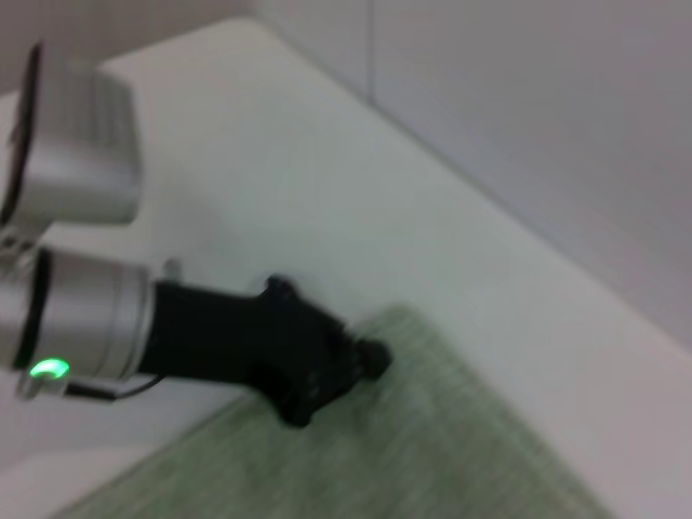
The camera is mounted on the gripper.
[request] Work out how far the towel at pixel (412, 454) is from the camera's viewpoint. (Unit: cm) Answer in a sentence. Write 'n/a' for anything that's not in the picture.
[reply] In this image, the depth of the towel at pixel (412, 454) is roughly 35.7 centimeters.
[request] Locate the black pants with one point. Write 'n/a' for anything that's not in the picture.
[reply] n/a
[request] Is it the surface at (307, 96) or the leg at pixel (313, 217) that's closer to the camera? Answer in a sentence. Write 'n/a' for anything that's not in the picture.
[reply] n/a
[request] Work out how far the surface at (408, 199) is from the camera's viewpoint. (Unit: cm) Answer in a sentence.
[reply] The camera is separated from the surface at (408, 199) by 50.0 centimeters.
